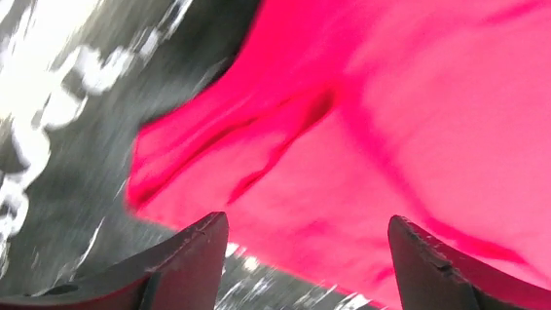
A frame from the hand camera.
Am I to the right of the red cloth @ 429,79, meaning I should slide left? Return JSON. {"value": false}
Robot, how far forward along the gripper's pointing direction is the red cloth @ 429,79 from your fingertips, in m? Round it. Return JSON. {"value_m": 0.13}
